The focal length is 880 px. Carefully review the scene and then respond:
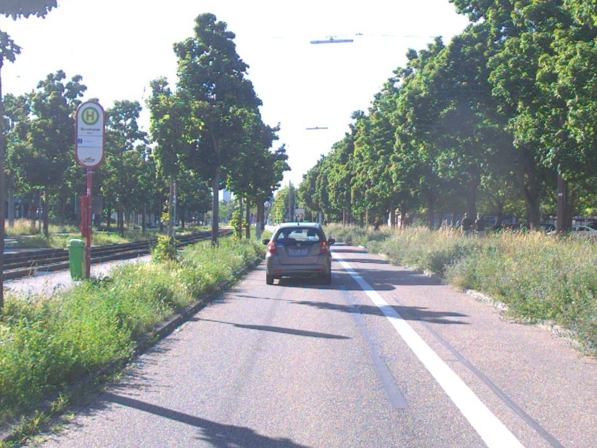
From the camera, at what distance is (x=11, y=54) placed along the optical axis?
30.4 ft

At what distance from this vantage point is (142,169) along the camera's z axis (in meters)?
73.2

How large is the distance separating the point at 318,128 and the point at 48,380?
5624cm

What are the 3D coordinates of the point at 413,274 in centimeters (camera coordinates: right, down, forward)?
(344, 145, 2629)

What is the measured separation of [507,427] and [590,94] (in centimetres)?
2494

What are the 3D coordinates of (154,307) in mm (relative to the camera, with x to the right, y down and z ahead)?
(-2076, 1143, 12830)

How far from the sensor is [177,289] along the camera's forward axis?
52.1 feet

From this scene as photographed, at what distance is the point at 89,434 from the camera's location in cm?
655

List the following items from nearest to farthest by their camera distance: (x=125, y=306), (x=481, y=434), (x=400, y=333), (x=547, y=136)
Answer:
(x=481, y=434), (x=125, y=306), (x=400, y=333), (x=547, y=136)

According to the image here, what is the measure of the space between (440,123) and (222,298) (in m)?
25.0

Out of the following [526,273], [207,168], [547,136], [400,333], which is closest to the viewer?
[400,333]

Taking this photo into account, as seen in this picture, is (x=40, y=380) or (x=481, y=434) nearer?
(x=481, y=434)

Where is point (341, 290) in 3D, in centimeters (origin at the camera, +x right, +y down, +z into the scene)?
(100, 147, 2027)

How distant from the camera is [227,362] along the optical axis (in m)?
9.76

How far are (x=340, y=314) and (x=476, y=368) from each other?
18.4 feet

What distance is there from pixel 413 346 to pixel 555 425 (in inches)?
167

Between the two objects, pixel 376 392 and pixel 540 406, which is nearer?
pixel 540 406

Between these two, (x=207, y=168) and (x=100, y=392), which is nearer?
(x=100, y=392)

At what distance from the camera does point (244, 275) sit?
1002 inches

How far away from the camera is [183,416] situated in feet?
23.1

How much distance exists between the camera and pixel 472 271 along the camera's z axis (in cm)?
1902

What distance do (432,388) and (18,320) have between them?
417 centimetres

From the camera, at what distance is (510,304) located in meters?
14.1
